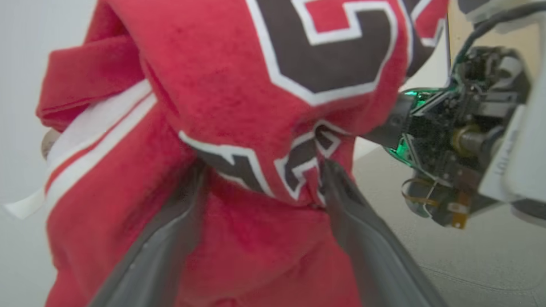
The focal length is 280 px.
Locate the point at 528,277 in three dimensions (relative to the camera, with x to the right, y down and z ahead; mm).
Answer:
(349, 169, 365)

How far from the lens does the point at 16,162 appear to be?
0.420 metres

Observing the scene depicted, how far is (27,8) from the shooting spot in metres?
0.410

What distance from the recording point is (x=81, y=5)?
1.493ft

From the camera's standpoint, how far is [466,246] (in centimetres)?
43.0

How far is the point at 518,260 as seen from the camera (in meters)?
0.387

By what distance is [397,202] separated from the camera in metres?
0.581

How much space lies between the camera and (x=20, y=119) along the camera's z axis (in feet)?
1.374

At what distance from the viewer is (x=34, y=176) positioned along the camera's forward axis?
0.435 meters

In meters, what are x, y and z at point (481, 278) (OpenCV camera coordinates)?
(0.298, 0.179, 0.387)

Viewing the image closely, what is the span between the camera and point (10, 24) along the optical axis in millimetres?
400

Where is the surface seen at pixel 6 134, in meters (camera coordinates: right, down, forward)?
(-0.408, -0.028, 0.410)

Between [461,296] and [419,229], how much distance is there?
0.122 meters
